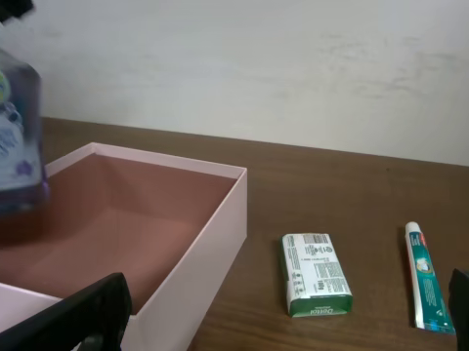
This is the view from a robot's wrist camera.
Left/right direction to push the bottle near (x=9, y=185) to the green-and-white carton near (x=318, y=288): right.
The bottle near (x=9, y=185) is the target; the vertical direction the green-and-white carton near (x=318, y=288) needs to travel in the image is up.
